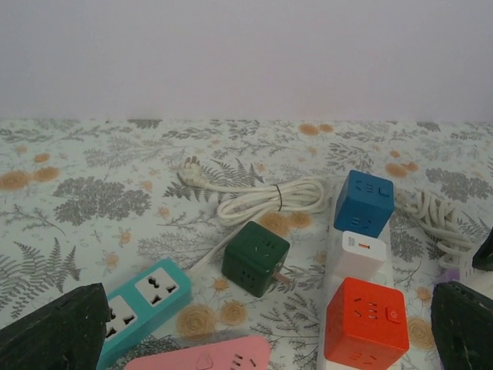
### right or left: the small white adapter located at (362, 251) position relative to gripper in the photo?
right

### Is the claw hovering to the right of the blue cube located at (364, 210)?
no

### Does pushing the gripper 10 cm ahead make its fingertips undershoot the blue cube located at (364, 210)?
yes

